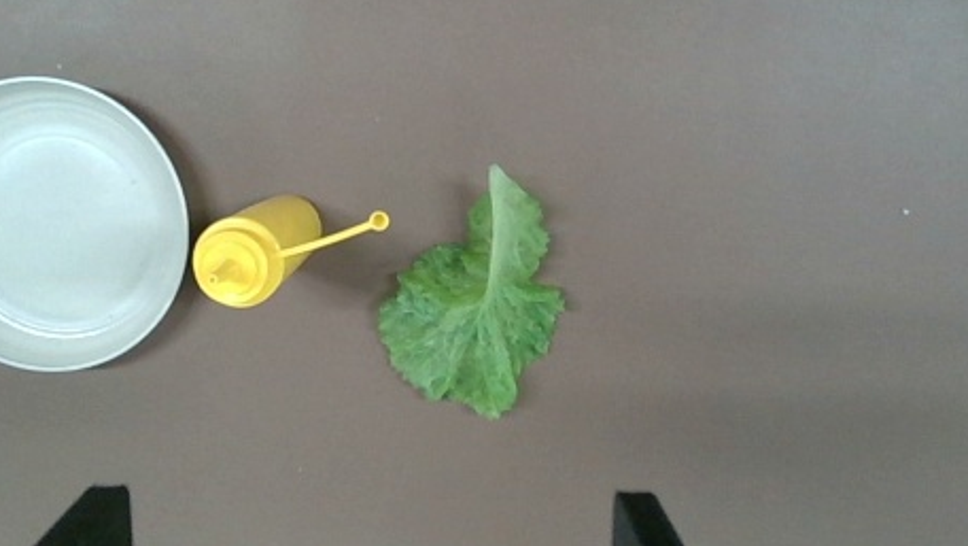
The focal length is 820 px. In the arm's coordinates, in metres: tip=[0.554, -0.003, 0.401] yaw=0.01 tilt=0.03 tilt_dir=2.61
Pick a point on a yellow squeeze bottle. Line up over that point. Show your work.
Yellow squeeze bottle: pixel (251, 249)
Spot straight below the gripper: (430, 241)
Error right in the image ≈ -0.086 m
Error up in the image ≈ 0.017 m
Image right, in the arm's axes = (cos(yaw), sin(yaw)) = (cos(0.01), sin(0.01)) = (1.000, 0.010)
Image up, in the arm's axes = (-sin(yaw), cos(yaw)) = (-0.010, 1.000)
Move = error right * image right + error up * image up = -0.086 * (1.000, 0.010) + 0.017 * (-0.010, 1.000) = (-0.086, 0.016) m
Goal = tip + move = (0.554, -0.003) + (-0.086, 0.016) = (0.468, 0.013) m
Distance to move = sqrt((-0.086)^2 + 0.016^2) = 0.087 m
Lined up already (within 0.02 m)? 0.087 >= 0.02, so no
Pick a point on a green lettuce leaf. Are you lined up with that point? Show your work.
Green lettuce leaf: pixel (468, 319)
Spot straight below the gripper: (430, 241)
Error right in the image ≈ 0.025 m
Error up in the image ≈ -0.049 m
Image right, in the arm's axes = (cos(yaw), sin(yaw)) = (cos(0.01), sin(0.01)) = (1.000, 0.010)
Image up, in the arm's axes = (-sin(yaw), cos(yaw)) = (-0.010, 1.000)
Move = error right * image right + error up * image up = 0.025 * (1.000, 0.010) + (-0.049) * (-0.010, 1.000) = (0.025, -0.049) m
Goal = tip + move = (0.554, -0.003) + (0.025, -0.049) = (0.579, -0.052) m
Distance to move = sqrt(0.025^2 + (-0.049)^2) = 0.055 m
Lined up (within 0.02 m)? 0.055 >= 0.02, so no
